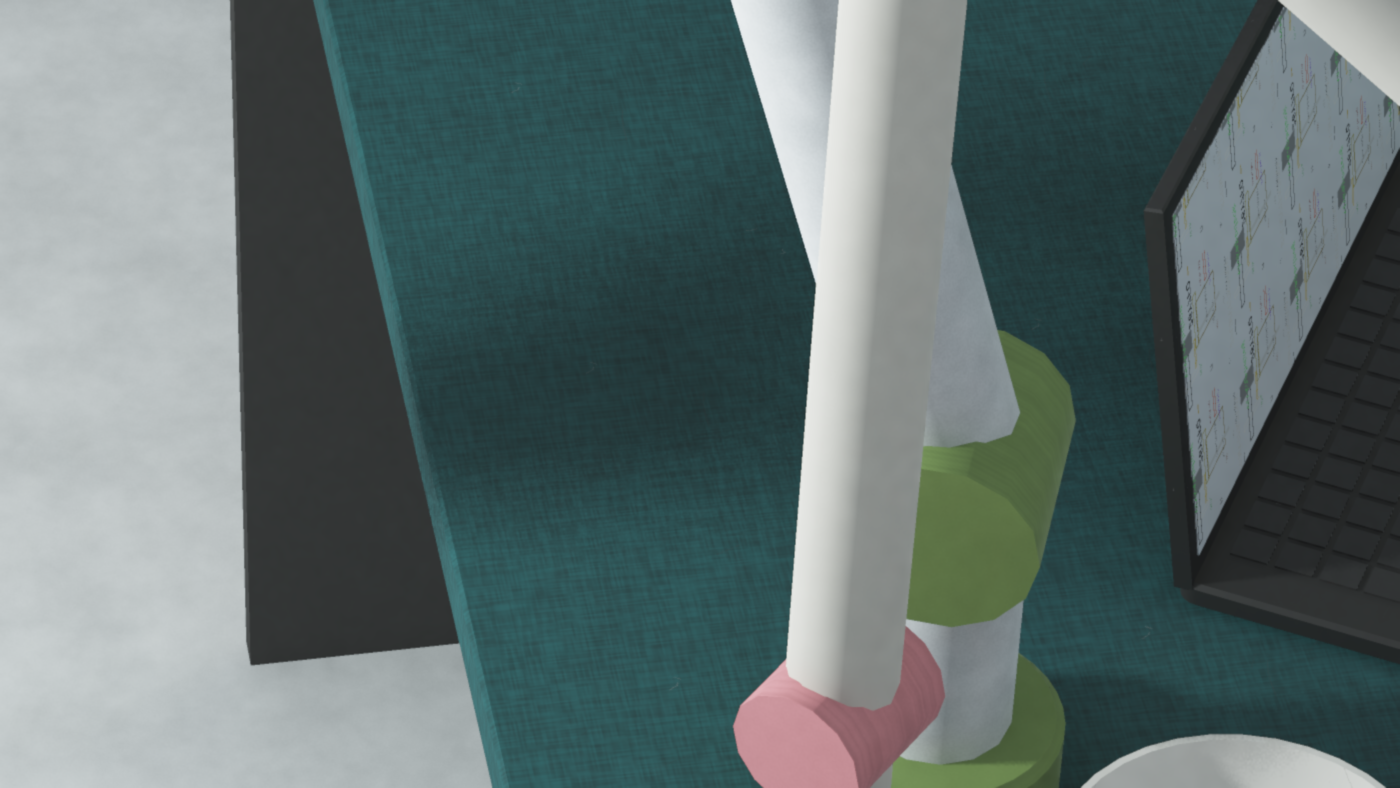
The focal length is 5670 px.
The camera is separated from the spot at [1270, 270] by 7.7 feet.
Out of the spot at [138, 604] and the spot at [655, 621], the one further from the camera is the spot at [138, 604].
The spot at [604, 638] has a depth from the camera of 7.5 feet.
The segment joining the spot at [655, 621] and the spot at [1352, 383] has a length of 1.1 feet.
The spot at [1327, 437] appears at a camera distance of 7.8 feet.
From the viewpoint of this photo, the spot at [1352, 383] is 7.9 feet away.
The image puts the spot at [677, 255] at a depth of 8.1 feet.
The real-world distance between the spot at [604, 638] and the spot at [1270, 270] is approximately 1.0 feet.
